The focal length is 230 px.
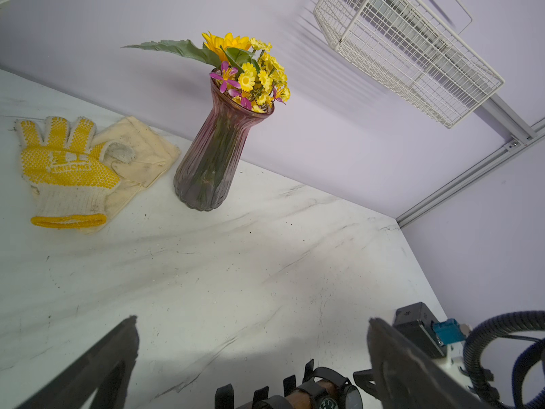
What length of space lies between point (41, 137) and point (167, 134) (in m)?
0.212

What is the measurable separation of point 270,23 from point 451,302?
85.2 cm

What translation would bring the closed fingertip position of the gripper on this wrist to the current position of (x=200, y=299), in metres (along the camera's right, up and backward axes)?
(-0.102, -0.083, -0.241)

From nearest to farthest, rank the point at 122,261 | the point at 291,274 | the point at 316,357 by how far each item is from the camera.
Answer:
the point at 122,261
the point at 316,357
the point at 291,274

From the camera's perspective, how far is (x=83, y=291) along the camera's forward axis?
10.44 inches

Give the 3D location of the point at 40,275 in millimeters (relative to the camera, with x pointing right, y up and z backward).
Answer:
(-274, -79, -250)

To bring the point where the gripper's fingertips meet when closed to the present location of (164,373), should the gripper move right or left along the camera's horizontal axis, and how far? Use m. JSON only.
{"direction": "left", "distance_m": 0.123}

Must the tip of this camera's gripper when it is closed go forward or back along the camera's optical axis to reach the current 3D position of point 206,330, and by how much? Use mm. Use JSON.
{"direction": "forward", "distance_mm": 223}

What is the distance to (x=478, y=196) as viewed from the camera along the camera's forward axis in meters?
0.745

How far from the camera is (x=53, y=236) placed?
0.279m

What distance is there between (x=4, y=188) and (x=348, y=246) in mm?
660

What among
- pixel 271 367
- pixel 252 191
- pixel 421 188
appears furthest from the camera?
pixel 421 188

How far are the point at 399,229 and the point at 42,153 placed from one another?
94.9cm

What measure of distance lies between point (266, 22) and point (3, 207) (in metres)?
0.474

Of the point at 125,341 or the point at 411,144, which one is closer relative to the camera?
the point at 125,341

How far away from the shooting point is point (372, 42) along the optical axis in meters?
0.447

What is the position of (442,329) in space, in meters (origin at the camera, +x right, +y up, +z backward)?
(0.140, -0.097, -0.203)

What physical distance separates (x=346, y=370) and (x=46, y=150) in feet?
1.876

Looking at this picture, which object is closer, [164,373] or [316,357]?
[164,373]

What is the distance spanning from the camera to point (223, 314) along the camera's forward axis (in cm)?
34.3

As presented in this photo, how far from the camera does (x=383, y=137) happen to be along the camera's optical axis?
2.060ft

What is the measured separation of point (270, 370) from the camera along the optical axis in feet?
1.101

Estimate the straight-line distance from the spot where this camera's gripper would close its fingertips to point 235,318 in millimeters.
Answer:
284

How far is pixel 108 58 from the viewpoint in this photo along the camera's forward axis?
0.403 m

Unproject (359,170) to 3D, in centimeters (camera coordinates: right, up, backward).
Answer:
(25.5, 9.4, -70.1)

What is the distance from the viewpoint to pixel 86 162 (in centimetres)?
31.8

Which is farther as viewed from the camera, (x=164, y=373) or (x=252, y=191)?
(x=252, y=191)
